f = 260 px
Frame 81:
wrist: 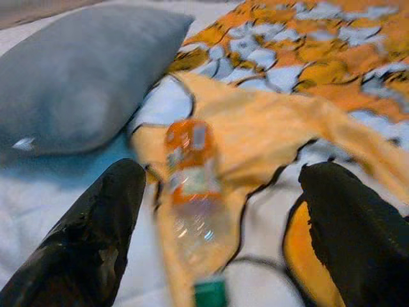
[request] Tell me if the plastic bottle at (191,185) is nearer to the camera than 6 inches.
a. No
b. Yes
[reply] a
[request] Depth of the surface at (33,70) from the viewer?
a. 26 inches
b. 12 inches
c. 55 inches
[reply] b
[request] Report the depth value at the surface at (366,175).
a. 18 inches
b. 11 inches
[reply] b
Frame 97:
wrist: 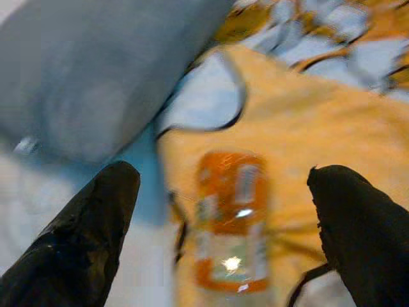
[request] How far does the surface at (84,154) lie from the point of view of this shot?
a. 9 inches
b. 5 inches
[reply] a
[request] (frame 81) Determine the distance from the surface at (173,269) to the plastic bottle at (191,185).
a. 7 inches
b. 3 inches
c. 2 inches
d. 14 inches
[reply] b
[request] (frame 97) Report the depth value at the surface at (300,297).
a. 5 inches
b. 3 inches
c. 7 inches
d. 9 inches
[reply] c
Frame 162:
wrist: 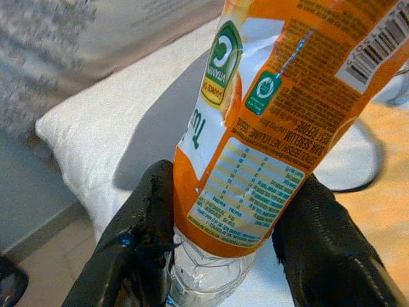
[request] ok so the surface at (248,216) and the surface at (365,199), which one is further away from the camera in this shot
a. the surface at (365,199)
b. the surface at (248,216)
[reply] a
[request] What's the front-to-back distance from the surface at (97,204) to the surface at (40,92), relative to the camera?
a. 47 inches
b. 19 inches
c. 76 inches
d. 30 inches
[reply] b
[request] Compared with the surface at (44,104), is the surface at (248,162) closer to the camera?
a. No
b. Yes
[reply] b
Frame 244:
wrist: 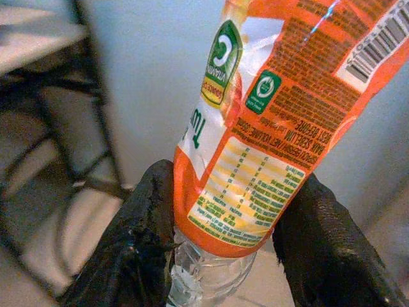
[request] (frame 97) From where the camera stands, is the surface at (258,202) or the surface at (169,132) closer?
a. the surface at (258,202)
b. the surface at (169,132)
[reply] a
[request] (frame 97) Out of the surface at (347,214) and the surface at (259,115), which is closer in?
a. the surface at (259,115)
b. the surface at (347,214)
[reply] b
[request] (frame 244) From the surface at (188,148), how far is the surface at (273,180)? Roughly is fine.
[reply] 1 inch
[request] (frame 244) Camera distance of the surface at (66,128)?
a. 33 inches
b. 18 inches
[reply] a
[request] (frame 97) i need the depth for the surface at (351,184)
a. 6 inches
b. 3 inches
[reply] b
